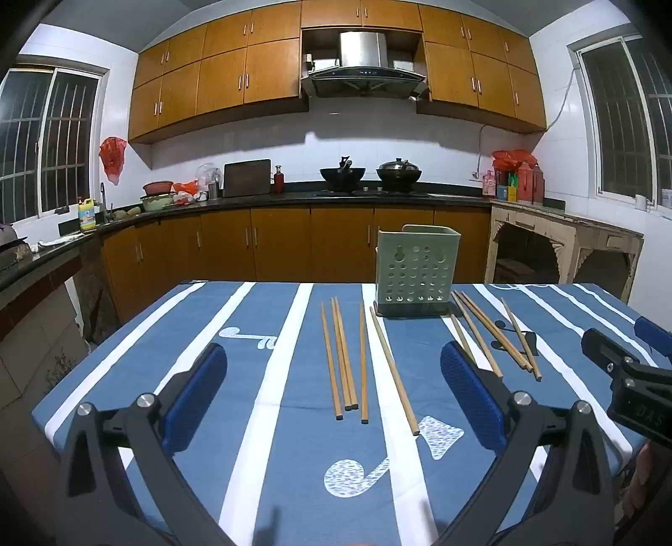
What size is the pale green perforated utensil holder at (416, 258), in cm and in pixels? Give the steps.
Real size ≈ 15.8 cm
Edge pixels: (416, 315), (418, 225)
Size in pixels = √((418 − 416)² + (315 − 225)²) = 90 px
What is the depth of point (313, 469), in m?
0.170
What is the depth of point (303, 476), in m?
0.163
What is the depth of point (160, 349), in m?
0.313
